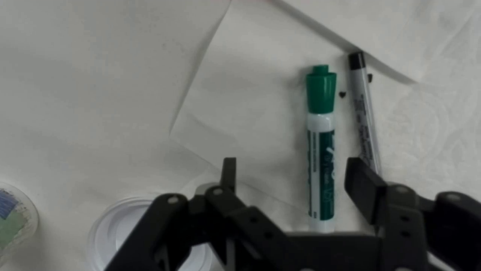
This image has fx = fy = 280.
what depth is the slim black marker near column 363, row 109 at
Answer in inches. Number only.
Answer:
6.9
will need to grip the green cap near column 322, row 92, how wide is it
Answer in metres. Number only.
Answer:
0.017
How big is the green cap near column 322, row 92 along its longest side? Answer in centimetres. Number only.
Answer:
2.9
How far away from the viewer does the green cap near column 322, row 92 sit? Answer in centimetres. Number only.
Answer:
16.6
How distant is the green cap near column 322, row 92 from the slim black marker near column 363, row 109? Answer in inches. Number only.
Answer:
1.3
